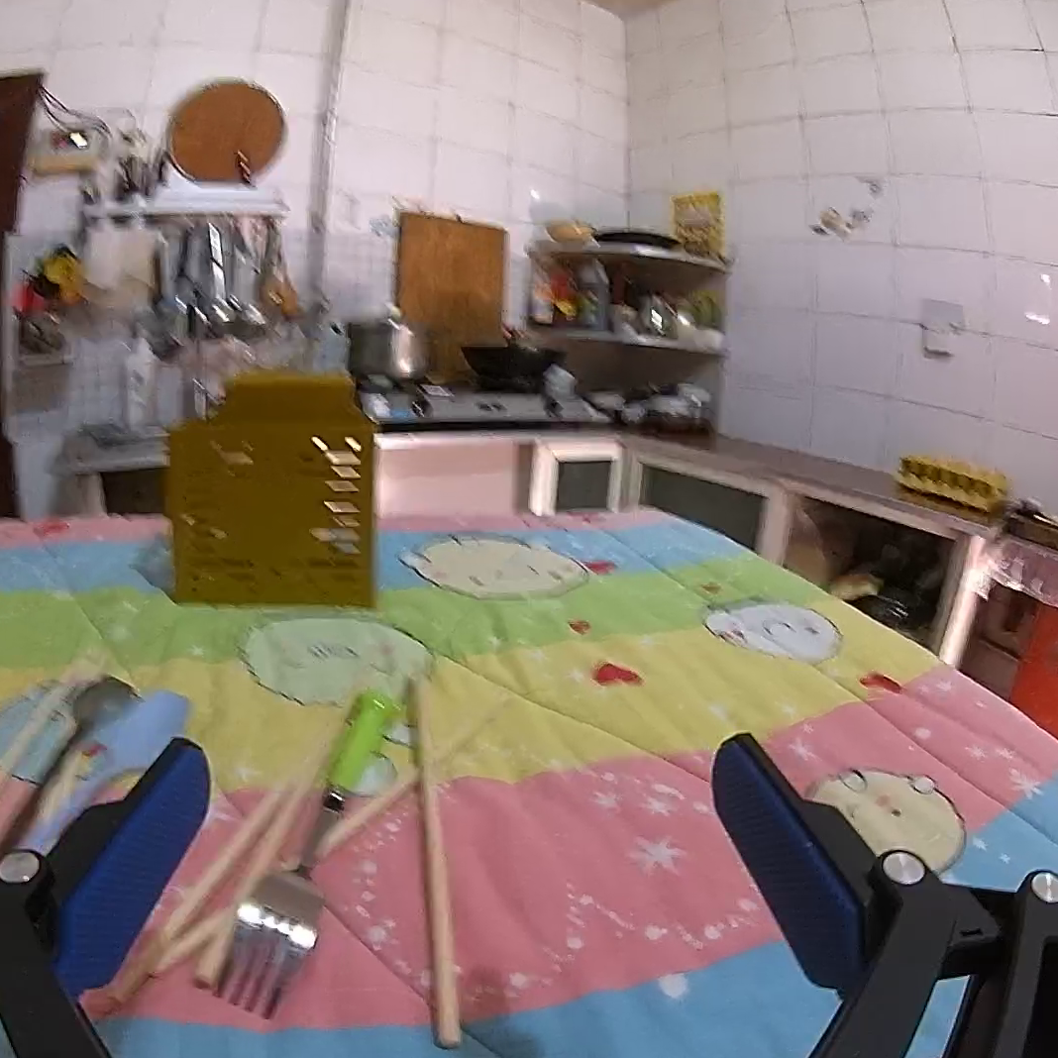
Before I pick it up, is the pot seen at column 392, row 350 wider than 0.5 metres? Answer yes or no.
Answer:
No.
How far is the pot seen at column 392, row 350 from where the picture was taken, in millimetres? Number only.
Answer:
1497
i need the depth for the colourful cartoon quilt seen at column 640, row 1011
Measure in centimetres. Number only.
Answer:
14.0
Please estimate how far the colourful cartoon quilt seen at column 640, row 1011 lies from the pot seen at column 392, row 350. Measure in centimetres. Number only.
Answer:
153.1
